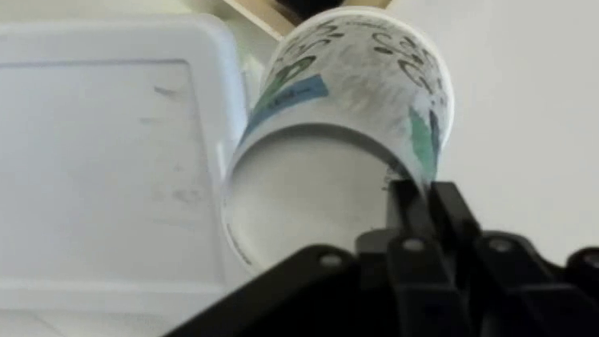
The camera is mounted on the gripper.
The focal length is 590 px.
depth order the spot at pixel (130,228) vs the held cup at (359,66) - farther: the spot at pixel (130,228)
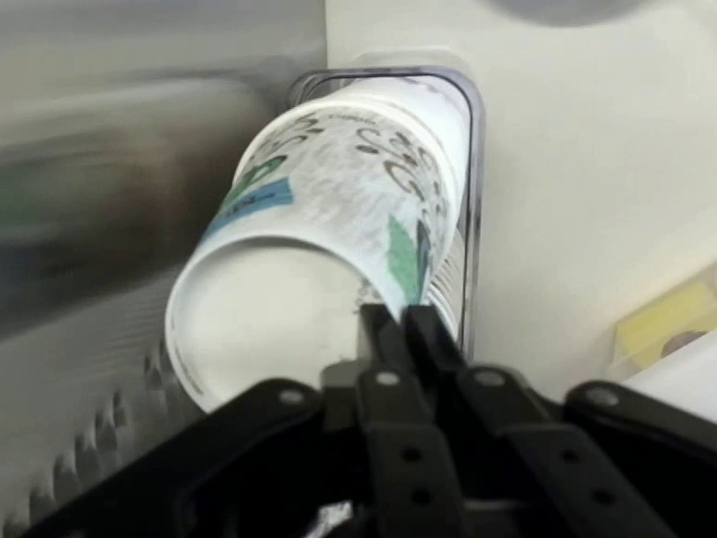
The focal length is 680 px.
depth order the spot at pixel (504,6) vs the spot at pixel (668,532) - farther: the spot at pixel (504,6)
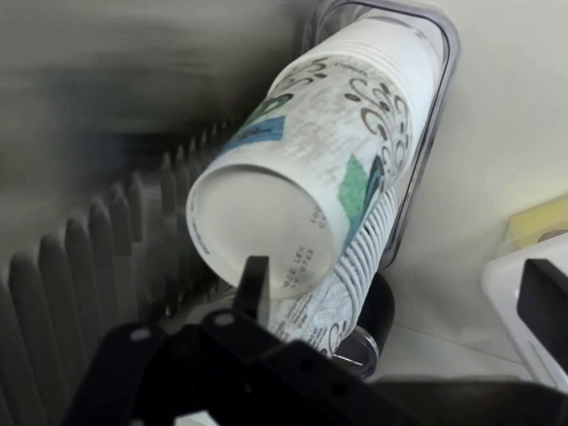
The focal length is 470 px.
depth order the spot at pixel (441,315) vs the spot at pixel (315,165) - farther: the spot at pixel (441,315)
